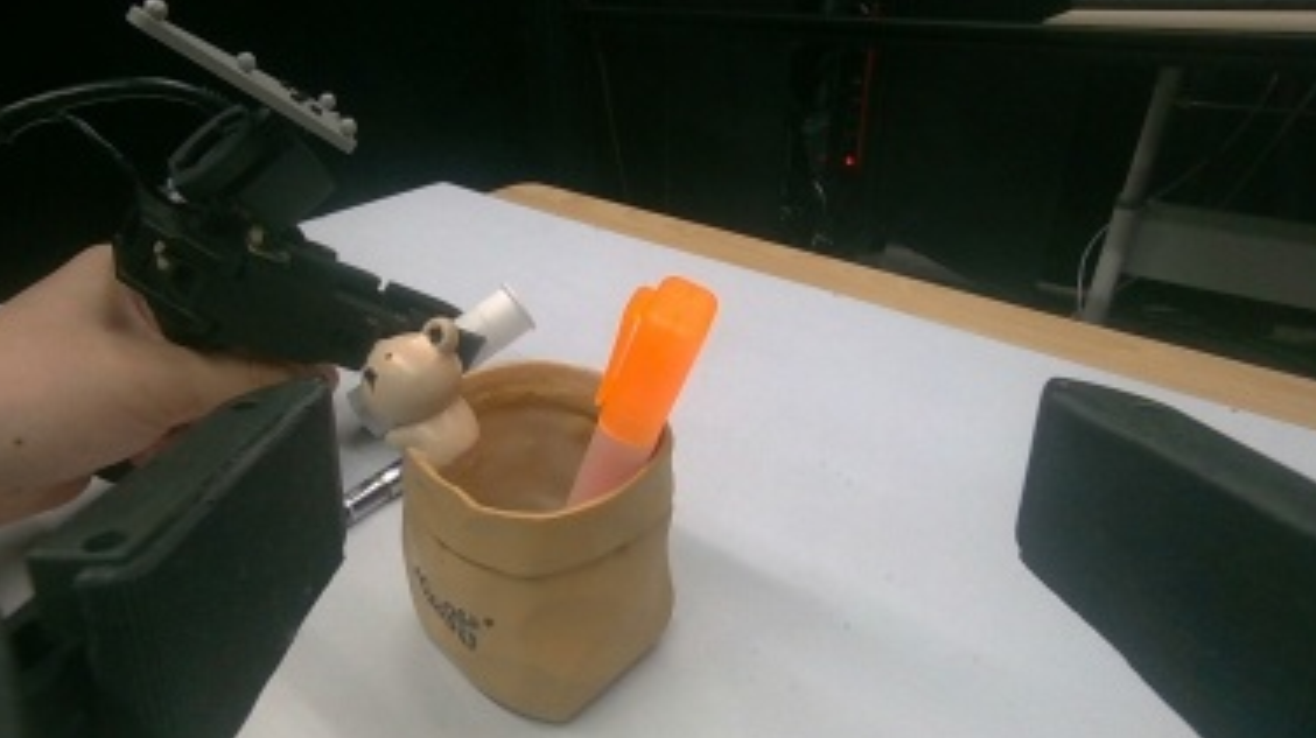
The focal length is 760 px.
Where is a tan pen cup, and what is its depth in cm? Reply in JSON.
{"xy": [540, 578], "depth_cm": 18.6}
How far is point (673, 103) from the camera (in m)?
1.435
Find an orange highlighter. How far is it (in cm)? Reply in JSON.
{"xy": [670, 313], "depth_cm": 17.5}
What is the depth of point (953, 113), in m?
1.752
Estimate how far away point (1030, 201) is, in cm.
161.7
